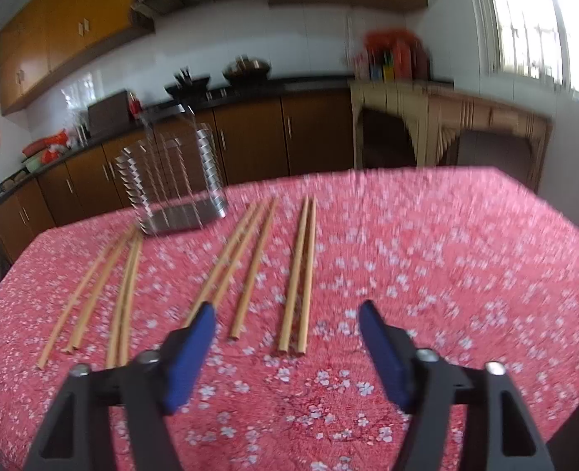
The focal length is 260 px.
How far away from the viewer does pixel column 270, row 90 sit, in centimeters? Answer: approximately 130 cm
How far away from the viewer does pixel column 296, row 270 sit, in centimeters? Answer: approximately 26 cm
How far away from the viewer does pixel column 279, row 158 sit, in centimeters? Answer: approximately 146 cm
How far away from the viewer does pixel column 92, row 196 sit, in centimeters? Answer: approximately 137 cm
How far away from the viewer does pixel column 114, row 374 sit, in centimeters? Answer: approximately 6 cm
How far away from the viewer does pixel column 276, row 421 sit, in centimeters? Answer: approximately 14 cm
